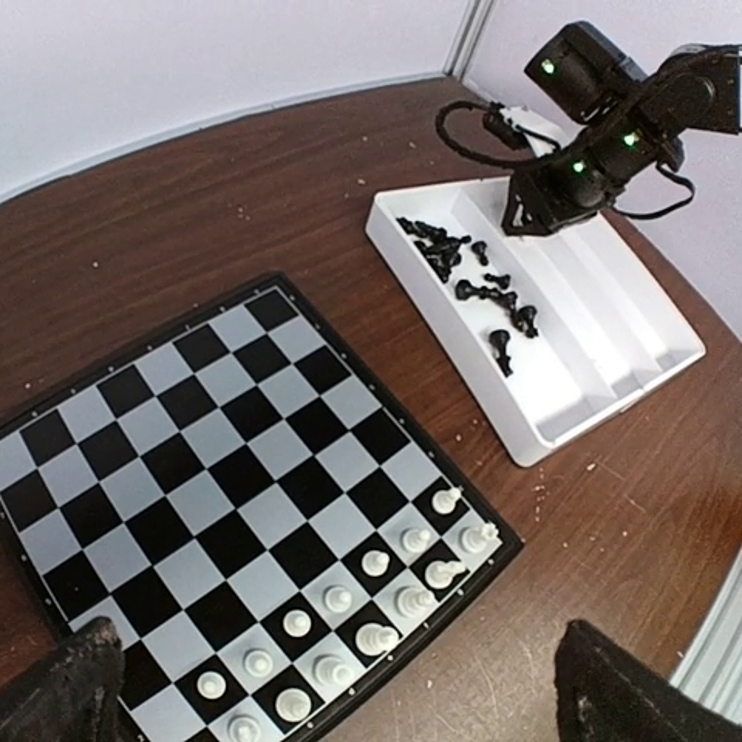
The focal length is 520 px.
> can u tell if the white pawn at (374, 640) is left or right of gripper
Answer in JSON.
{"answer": "right"}
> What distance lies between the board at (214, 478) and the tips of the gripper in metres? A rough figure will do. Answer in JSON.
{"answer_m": 0.24}
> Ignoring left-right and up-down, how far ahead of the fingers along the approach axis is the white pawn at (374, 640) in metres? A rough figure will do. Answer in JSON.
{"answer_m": 0.13}
